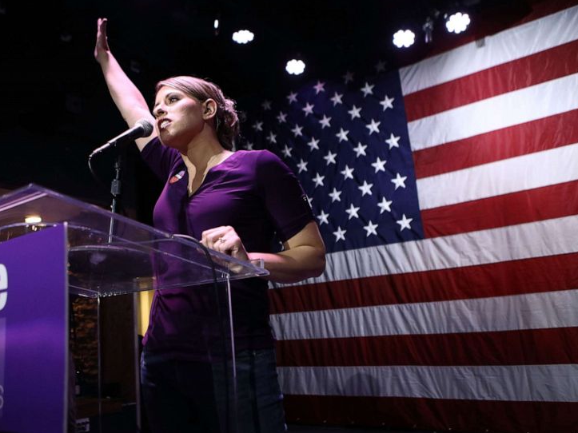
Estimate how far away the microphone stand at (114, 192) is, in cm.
135.5
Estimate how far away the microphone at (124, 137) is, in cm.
144.9
